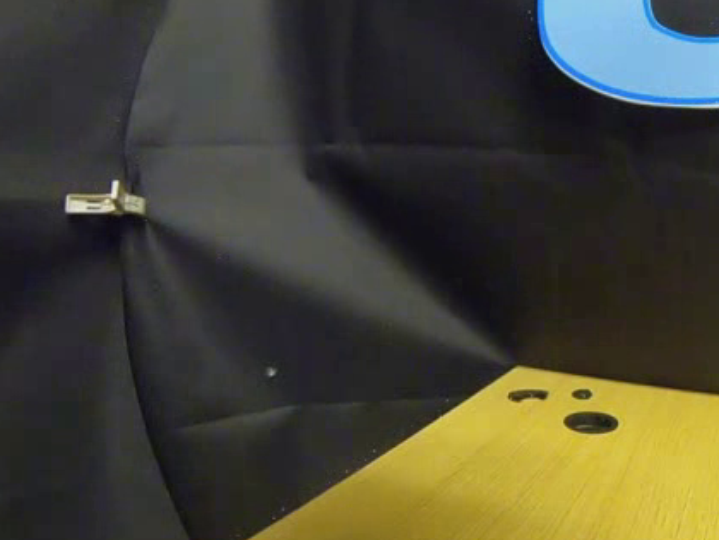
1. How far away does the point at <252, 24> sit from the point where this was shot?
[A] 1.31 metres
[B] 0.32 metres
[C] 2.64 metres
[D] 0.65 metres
[D] 0.65 metres
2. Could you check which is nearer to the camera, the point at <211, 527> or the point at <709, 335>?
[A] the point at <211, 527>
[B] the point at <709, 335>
[B] the point at <709, 335>
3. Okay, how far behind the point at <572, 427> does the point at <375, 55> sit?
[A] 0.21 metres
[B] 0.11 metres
[B] 0.11 metres
